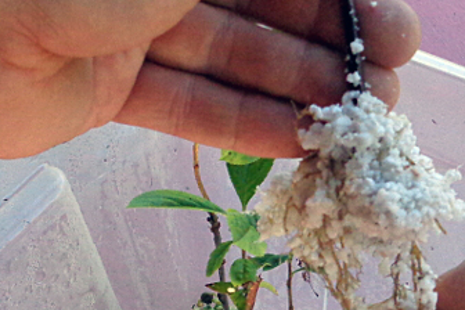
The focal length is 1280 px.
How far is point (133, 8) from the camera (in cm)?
37.4
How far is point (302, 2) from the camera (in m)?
0.427
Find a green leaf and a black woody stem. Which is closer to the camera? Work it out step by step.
Green leaf: pixel (175, 201), depth ~ 44.9 cm
Black woody stem: pixel (350, 20), depth ~ 39.1 cm
Compare the depths: 39.1 < 44.9
Closer: black woody stem
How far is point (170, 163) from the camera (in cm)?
58.2
